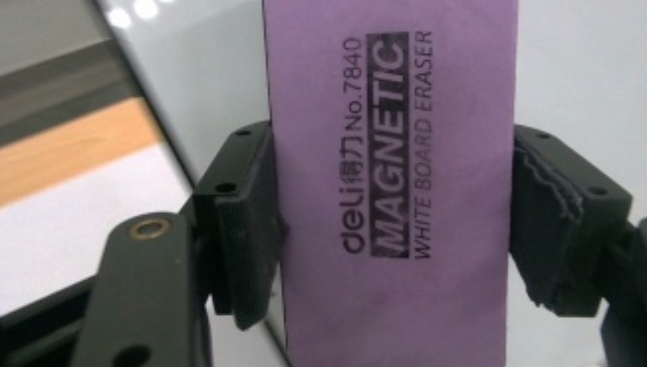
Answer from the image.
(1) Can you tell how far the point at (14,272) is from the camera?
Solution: 29.2 cm
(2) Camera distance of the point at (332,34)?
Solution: 9.8 cm
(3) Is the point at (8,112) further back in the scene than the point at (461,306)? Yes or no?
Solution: Yes
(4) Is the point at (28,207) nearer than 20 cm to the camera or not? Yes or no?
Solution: No
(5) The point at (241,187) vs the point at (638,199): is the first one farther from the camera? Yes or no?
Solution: No
